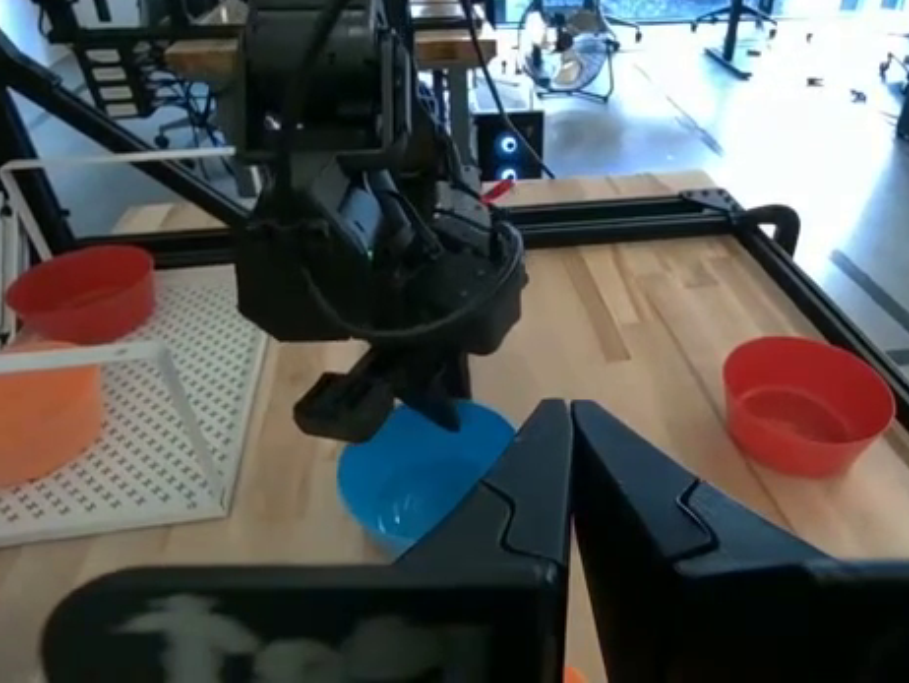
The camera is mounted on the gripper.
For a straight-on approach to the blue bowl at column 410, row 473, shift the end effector eighty-eight millimetres to the left and one hundred ninety-four millimetres down.
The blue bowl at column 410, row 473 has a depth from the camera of four hundred forty millimetres.
